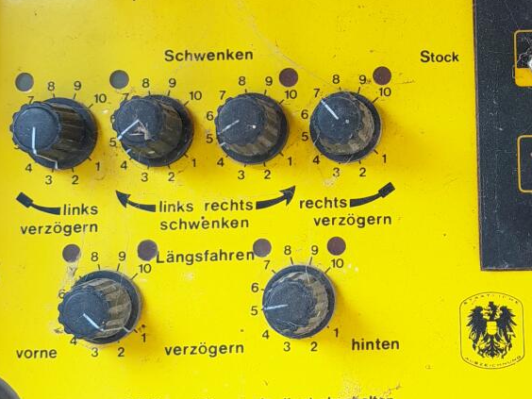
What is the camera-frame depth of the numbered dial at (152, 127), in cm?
34.0
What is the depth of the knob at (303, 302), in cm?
33.4
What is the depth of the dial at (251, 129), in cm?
34.0
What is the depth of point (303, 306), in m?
0.323
